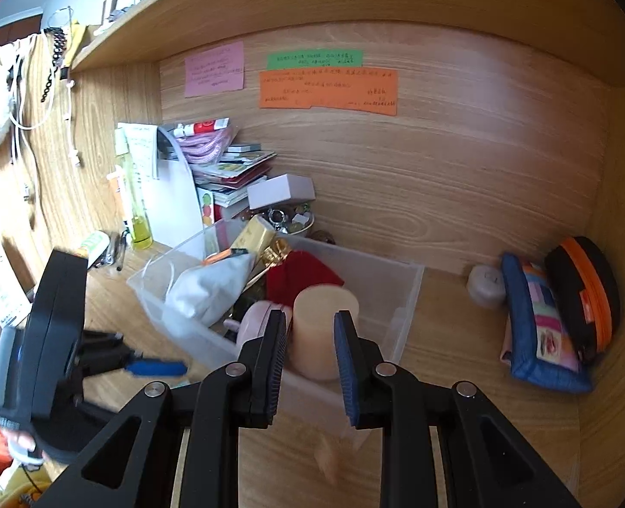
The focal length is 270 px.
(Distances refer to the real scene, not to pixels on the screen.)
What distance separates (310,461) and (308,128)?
1.290 feet

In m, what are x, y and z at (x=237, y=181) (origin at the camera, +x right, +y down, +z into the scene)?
(-0.101, -0.098, 0.342)

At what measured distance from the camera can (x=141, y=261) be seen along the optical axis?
1.244 feet

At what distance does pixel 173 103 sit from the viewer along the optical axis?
16.64 inches

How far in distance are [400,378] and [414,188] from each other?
12.38 inches

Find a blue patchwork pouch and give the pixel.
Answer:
[539, 329]

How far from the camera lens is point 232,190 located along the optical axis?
1.170 feet

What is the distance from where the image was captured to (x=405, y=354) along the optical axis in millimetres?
250

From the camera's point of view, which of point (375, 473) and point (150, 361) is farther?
point (150, 361)

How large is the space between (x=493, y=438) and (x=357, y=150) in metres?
0.355

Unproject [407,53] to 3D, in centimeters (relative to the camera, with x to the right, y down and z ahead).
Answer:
(12.0, -24.9, 24.5)

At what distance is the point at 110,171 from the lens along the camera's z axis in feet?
1.252

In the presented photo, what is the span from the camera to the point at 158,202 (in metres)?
0.383

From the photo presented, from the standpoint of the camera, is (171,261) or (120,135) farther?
(120,135)

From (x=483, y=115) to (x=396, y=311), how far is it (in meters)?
0.263

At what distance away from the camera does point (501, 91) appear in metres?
0.217

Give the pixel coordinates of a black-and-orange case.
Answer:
(583,295)

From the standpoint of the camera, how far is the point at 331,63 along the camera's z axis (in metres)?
0.291

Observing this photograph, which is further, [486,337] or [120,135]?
[120,135]
